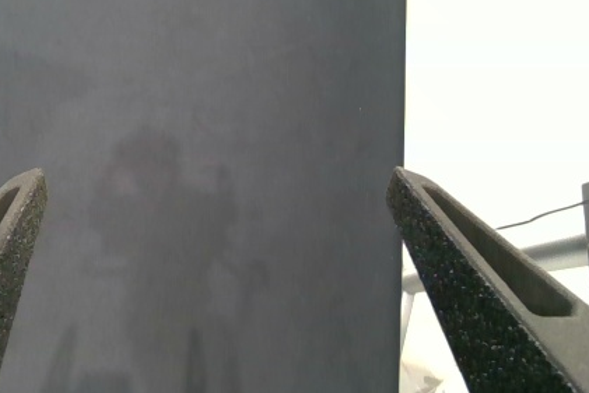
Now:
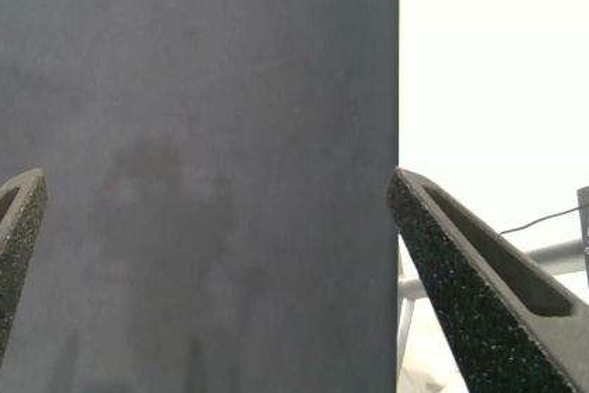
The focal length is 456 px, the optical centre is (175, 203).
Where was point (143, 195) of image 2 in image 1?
[144, 184]
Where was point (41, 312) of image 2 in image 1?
[40, 302]
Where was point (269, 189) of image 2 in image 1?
[272, 180]
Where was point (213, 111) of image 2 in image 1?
[216, 100]
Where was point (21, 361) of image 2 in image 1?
[20, 351]
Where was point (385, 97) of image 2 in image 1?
[391, 88]
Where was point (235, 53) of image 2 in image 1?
[240, 42]
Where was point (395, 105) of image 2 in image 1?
[401, 97]
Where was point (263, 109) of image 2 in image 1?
[267, 99]
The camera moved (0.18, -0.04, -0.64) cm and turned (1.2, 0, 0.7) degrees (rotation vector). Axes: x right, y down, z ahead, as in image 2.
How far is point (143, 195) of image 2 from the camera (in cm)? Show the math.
Same point in image 1: (144, 184)
Lens distortion: small
With the camera's turn undone = (144, 184) rotated by (-1.2, 0, -0.7) degrees = (144, 194)
Shift in x = 144 − 143 = 1 px, too small to triangulate
Depth by eye ≈ 42.8 cm
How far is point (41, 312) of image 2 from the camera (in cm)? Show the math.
Same point in image 1: (40, 302)
Lens distortion: small
With the camera's turn undone = (40, 302) rotated by (-1.2, 0, -0.7) degrees = (41, 314)
Shift in y = 314 − 312 = 2 px, too small to triangulate
Depth by eye ≈ 37.9 cm
